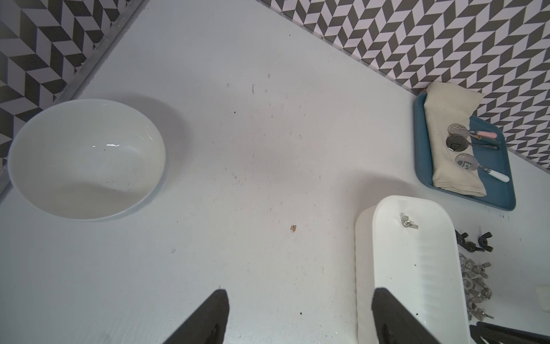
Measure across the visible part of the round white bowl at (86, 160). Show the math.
Actual size ≈ 12.9 cm
Edges: (86, 99), (86, 221)
Size in the image = 221 - 99 = 122 px
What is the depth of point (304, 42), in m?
0.41
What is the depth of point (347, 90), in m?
0.43
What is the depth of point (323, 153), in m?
0.36
